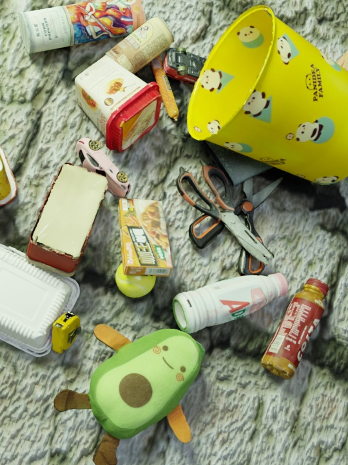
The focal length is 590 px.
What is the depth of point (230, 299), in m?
0.956
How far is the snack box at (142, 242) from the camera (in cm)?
96.6
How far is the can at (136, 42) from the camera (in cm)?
104.7
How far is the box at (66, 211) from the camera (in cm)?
93.3
